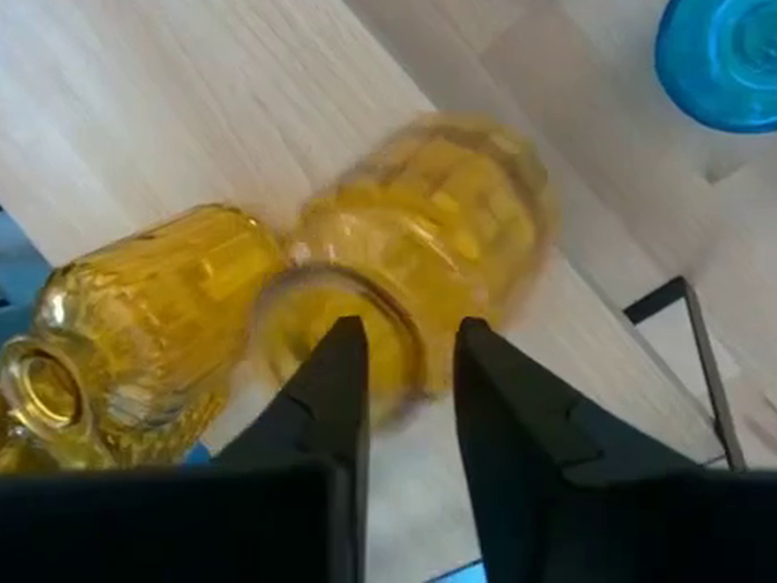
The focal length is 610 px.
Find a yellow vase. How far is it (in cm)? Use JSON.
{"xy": [124, 354], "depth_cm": 18.3}
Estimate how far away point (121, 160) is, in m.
0.262
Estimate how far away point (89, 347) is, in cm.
18.3
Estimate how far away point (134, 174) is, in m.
0.262
